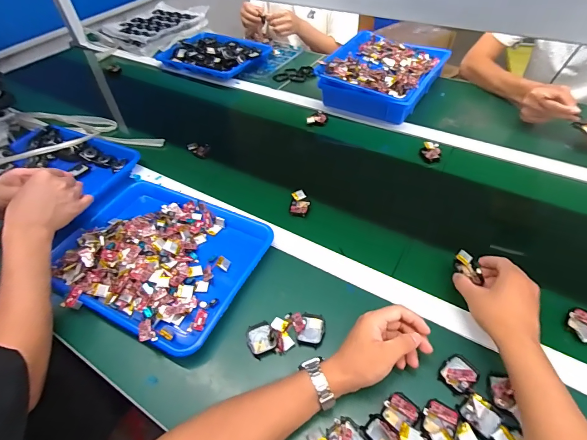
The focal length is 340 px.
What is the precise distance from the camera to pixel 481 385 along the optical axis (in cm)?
41.7

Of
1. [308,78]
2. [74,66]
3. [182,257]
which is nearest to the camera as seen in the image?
[182,257]

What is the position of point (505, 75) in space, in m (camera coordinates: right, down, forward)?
(0.509, -0.346, 0.809)

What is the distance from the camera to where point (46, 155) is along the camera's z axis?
0.75 meters

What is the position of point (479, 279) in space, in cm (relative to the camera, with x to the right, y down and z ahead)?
(27.0, 8.7, 49.1)

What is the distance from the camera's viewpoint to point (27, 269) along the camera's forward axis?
452mm

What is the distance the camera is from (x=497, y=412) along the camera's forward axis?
392 millimetres

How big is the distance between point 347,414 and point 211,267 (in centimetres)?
28.6

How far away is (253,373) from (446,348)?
258mm

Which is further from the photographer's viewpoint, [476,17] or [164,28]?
[164,28]

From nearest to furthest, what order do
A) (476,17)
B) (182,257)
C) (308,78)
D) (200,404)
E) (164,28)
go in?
1. (476,17)
2. (200,404)
3. (182,257)
4. (308,78)
5. (164,28)

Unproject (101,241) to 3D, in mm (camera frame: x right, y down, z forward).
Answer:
(-320, 35, 561)

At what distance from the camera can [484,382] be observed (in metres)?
0.42

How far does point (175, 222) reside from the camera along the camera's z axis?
0.59m

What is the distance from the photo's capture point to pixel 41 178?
0.50 m

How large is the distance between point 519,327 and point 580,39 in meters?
0.29

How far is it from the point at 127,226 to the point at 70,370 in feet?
0.85

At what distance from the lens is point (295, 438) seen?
393 millimetres

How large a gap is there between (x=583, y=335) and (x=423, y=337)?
227mm

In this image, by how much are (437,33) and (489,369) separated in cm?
234.0

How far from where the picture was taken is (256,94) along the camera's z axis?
93.2cm

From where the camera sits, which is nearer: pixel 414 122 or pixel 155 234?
pixel 155 234

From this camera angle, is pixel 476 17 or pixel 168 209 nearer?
pixel 476 17
